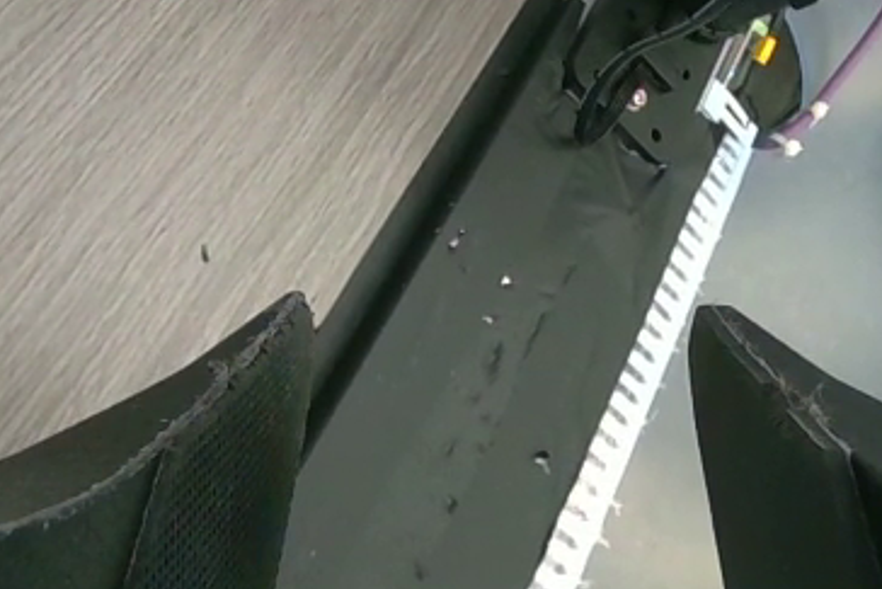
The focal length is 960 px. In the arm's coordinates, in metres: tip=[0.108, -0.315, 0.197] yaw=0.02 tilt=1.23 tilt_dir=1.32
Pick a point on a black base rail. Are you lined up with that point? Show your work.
Black base rail: at (529, 318)
Where the gripper would land if lowered vertically: (156, 388)
Gap right in the image ≈ 0.144 m
Gap up in the image ≈ 0.033 m
Image right, in the arm's axes = (cos(yaw), sin(yaw)) = (cos(0.02), sin(0.02)) = (1.000, 0.020)
Image up, in the arm's axes = (-sin(yaw), cos(yaw)) = (-0.020, 1.000)
Move = gap right × image right + gap up × image up = 0.144 × (1.000, 0.020) + 0.033 × (-0.020, 1.000) = (0.143, 0.036) m
Goal = tip + move = (0.108, -0.315) + (0.143, 0.036) = (0.251, -0.279) m
Length of the move = √(0.143² + 0.036²) = 0.147 m
Lined up (within 0.02 m)? 0.147 ≥ 0.02, so no
